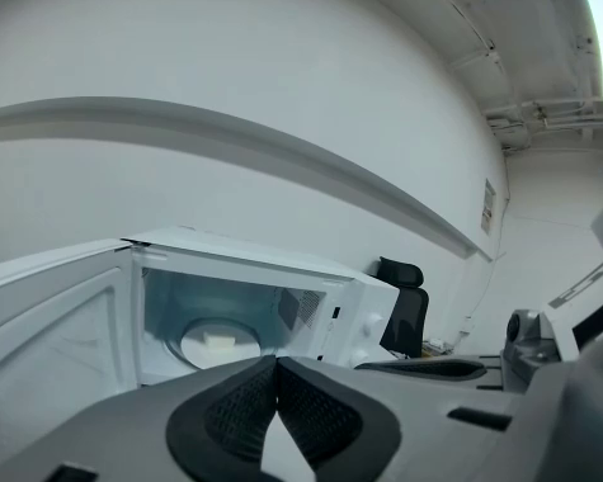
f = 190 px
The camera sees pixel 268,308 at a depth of 52.5 centimeters.
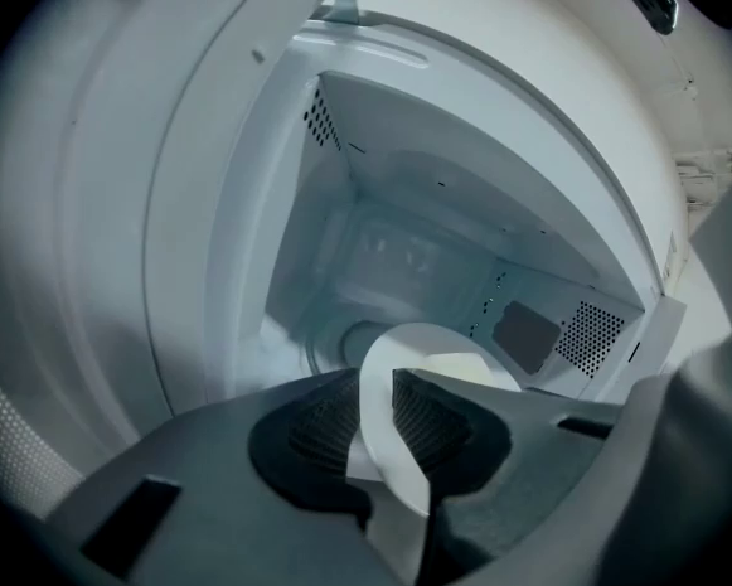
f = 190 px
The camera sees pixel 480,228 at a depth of 23.1 centimeters.
